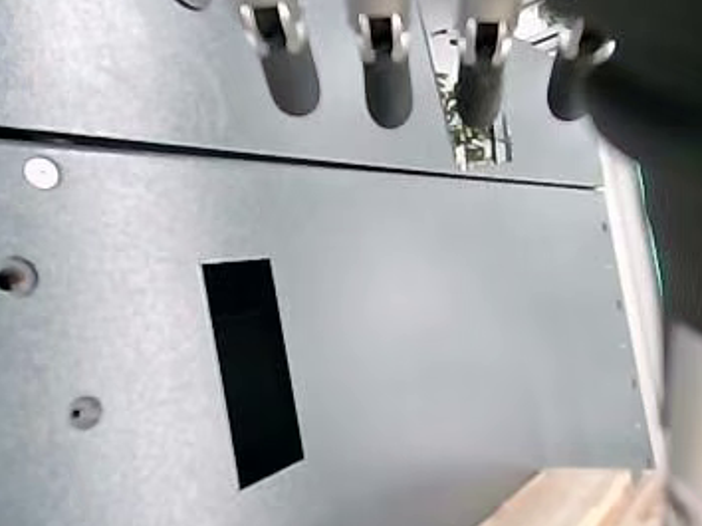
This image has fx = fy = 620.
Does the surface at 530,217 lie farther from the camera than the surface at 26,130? yep
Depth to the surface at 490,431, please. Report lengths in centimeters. 37.5cm
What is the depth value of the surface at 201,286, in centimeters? 24.9cm
